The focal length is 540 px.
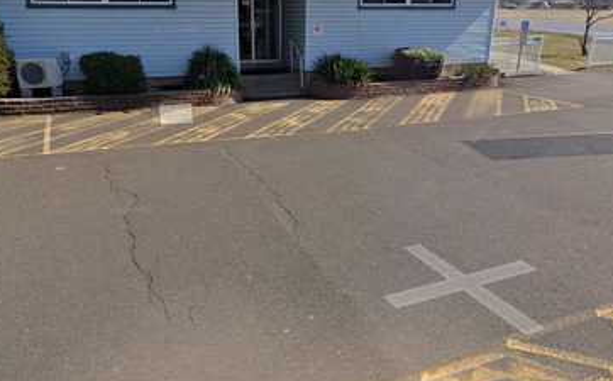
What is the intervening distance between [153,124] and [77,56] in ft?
10.0

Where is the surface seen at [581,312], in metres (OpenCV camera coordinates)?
(1.95, 0.86, 3.54)

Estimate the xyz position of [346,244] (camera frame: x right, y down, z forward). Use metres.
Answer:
(0.38, 0.48, 4.84)

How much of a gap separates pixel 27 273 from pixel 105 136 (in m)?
4.93

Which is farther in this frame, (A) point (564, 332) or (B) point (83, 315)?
(B) point (83, 315)

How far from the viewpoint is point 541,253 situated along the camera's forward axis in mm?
4490

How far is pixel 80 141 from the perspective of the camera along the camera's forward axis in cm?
896

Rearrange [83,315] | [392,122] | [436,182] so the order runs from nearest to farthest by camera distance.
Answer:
[83,315] → [436,182] → [392,122]

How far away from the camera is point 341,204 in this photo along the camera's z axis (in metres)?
5.88

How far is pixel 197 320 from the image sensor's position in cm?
378

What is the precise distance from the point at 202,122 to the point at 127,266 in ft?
19.1

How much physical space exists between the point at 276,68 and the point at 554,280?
11.6 m

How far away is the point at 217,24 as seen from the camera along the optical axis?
12.5 metres

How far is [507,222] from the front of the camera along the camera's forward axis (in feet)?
17.1

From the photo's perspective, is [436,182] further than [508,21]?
No

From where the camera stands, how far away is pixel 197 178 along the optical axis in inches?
272

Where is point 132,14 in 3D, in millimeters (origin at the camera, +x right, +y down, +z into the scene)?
(-3358, -3543, 11990)

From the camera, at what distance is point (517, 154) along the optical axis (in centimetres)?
769

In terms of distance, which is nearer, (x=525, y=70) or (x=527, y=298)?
(x=527, y=298)

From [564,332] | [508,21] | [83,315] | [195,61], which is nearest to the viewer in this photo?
[564,332]

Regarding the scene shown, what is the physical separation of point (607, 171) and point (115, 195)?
238 inches

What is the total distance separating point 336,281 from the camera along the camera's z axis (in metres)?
4.18

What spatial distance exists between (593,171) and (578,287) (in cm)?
351
